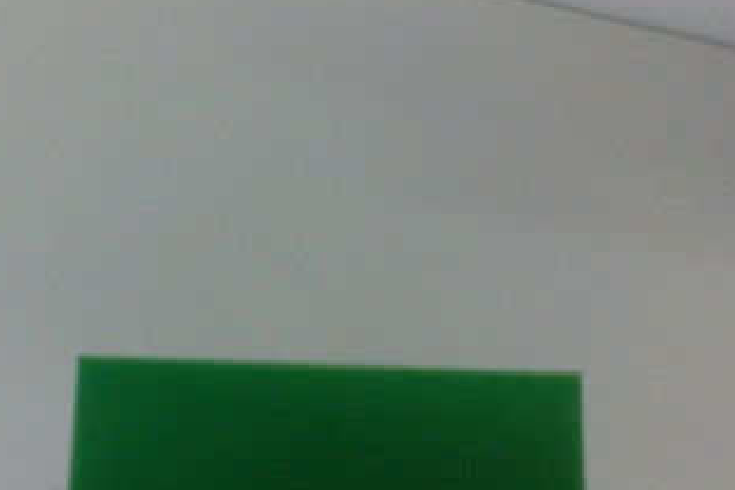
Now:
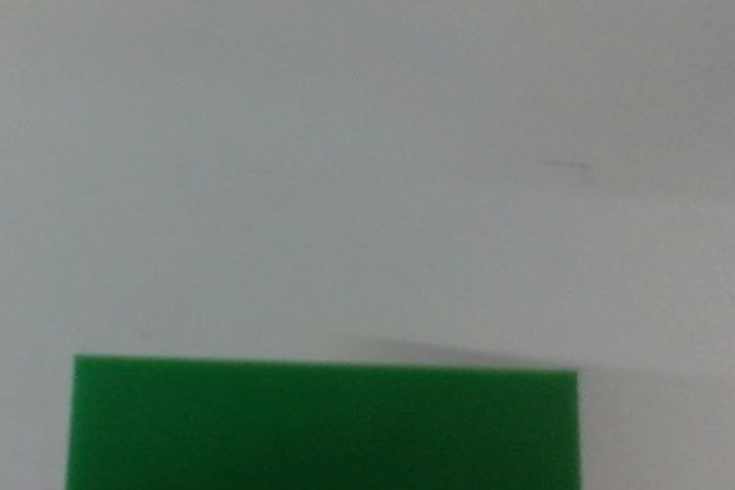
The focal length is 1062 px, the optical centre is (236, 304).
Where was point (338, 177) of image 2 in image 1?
out of view
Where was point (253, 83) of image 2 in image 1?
hidden
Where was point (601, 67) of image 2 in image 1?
hidden
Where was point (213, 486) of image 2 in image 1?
moved
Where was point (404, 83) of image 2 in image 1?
hidden
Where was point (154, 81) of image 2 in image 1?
hidden
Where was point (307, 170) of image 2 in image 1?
out of view
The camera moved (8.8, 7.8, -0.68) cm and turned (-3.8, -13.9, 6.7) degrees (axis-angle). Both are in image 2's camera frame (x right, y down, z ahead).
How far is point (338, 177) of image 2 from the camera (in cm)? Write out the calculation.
Same point in image 1: out of view, so can't triangulate
Depth by eye ≈ 33.7 cm
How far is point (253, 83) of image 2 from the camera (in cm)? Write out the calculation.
Same point in image 1: hidden, so can't triangulate
Depth by eye ≈ 35.4 cm
